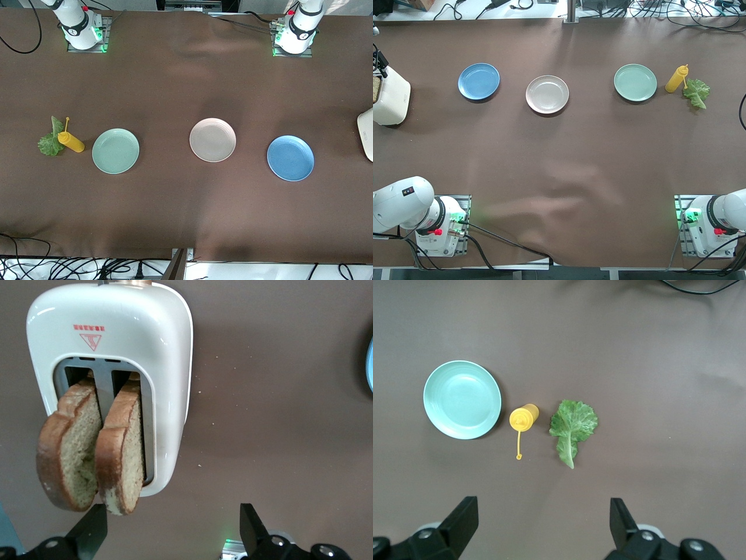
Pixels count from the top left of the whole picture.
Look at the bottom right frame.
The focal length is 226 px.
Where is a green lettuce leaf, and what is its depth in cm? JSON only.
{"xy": [573, 426], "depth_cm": 57.6}
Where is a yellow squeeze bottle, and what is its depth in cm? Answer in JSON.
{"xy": [524, 418], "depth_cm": 44.7}
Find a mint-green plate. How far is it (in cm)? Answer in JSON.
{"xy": [462, 398], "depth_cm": 58.9}
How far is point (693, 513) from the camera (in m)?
0.634
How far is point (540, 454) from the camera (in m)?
0.613
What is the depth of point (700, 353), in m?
0.562
